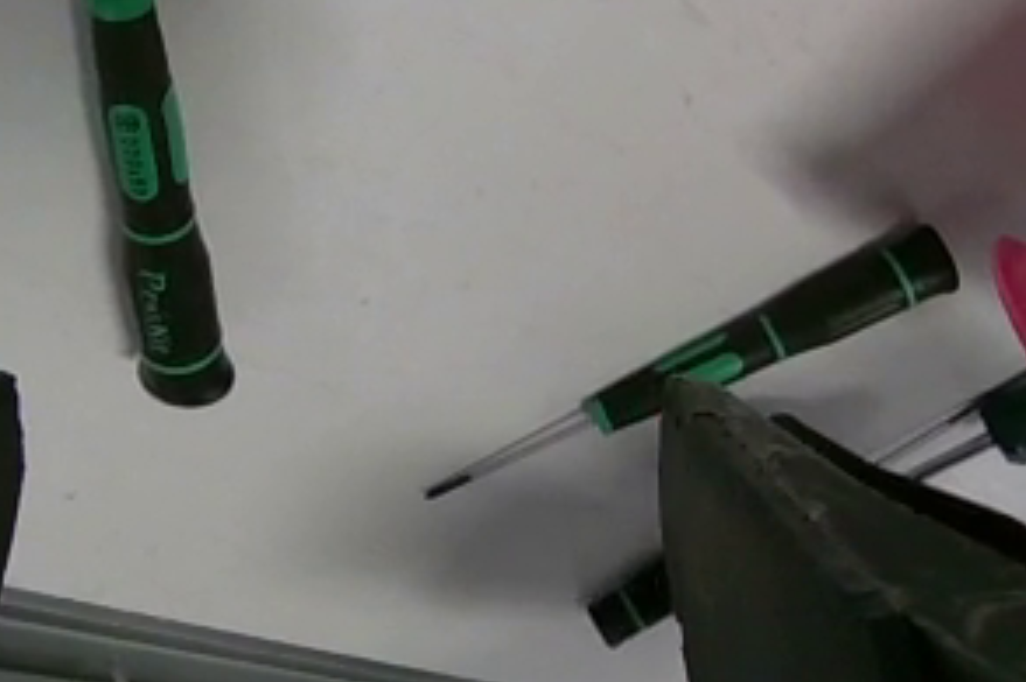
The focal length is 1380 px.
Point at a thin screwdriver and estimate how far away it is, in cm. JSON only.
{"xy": [894, 271], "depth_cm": 34.5}
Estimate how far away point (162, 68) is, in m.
0.217
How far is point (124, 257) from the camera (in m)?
0.257
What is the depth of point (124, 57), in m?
0.212
